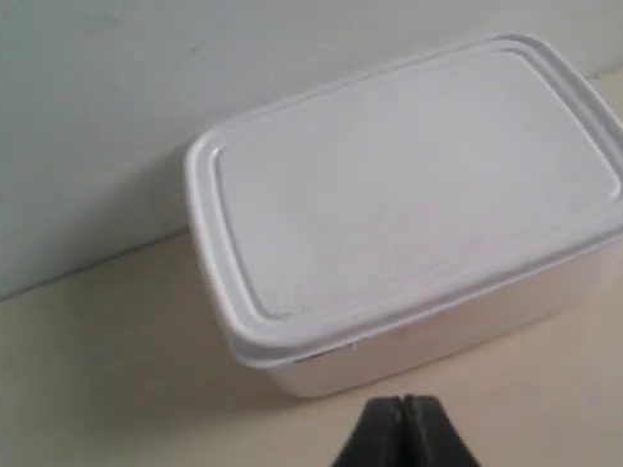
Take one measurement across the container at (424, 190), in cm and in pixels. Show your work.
True span: about 13.4 cm
Edge pixels: (376, 72), (473, 345)
Span in pixels = sqrt((473 - 376)^2 + (345 - 72)^2) = 290 px
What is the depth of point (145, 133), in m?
0.27
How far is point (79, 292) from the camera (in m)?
0.32
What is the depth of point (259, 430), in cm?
27.3
